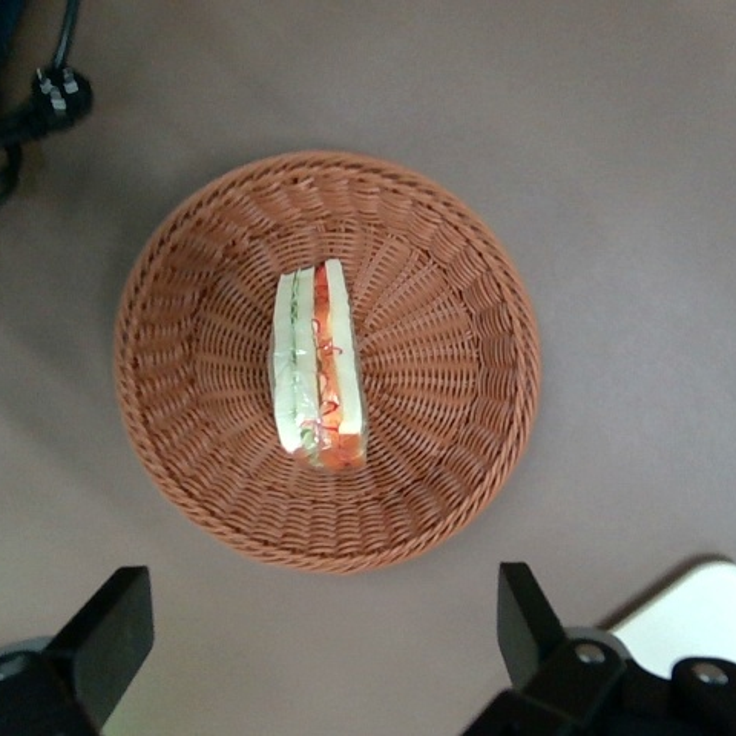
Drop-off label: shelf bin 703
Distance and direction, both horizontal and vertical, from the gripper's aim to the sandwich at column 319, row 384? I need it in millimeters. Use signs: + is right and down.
-35, -16

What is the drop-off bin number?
The drop-off bin number is 703.

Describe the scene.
A round woven basket sits on a plain greyish surface with a wrapped sandwich inside it. Black gripper fingers show at the bottom corners, and a black plug and cable are at the top left. Part of a white object with a rounded corner is visible at the lower right.

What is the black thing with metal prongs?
It is a power plug on a black cable.

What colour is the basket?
Reddish-brown

